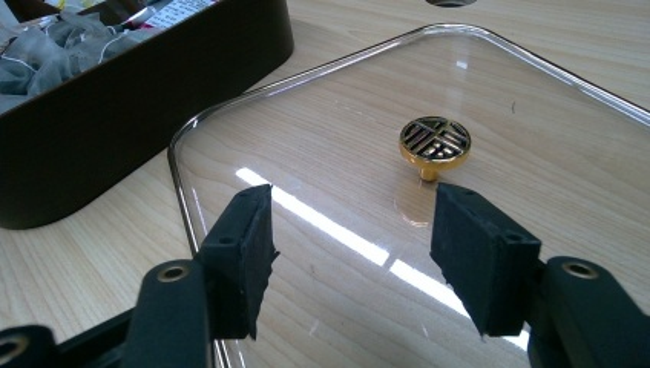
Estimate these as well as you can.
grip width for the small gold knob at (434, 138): 3.2 centimetres
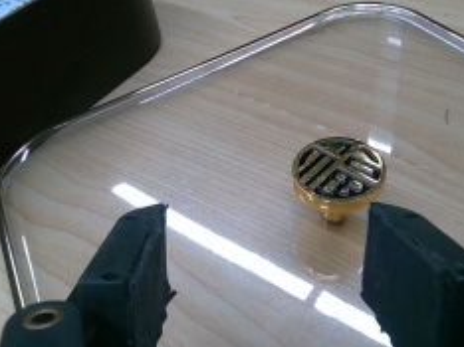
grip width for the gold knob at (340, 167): 3.4 centimetres
